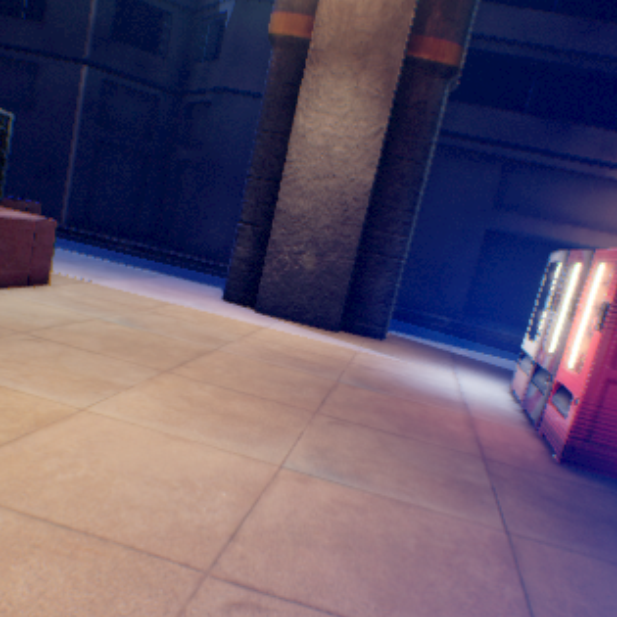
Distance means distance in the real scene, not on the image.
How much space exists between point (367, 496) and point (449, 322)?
16598 millimetres

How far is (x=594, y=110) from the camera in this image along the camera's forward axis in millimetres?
20902

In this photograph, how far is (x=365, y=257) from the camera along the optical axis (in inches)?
432

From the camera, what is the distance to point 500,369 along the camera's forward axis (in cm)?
1095

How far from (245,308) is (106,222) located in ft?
51.1

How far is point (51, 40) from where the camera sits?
23213 mm

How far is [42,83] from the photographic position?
2340 cm

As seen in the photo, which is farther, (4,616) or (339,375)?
(339,375)

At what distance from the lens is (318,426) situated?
528cm

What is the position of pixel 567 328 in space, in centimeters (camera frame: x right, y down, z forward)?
(278, 24, 683)

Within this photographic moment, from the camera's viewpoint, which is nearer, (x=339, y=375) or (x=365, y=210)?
(x=339, y=375)

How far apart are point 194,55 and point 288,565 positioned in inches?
962

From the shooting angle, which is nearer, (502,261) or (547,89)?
(547,89)

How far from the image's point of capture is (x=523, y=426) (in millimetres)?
7029

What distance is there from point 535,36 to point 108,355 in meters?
19.2

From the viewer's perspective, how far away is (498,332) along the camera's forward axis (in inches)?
807

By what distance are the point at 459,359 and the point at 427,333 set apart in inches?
242

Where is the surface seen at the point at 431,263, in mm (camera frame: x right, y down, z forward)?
(4203, -1436, 21748)

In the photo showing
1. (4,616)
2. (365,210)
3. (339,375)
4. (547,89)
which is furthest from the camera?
(547,89)

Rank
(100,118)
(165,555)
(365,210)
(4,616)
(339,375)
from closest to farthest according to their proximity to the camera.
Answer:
1. (4,616)
2. (165,555)
3. (339,375)
4. (365,210)
5. (100,118)

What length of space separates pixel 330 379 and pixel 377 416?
1.24 meters

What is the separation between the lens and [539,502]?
464 cm

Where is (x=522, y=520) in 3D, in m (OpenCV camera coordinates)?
(1.46, 1.46, 4.21)
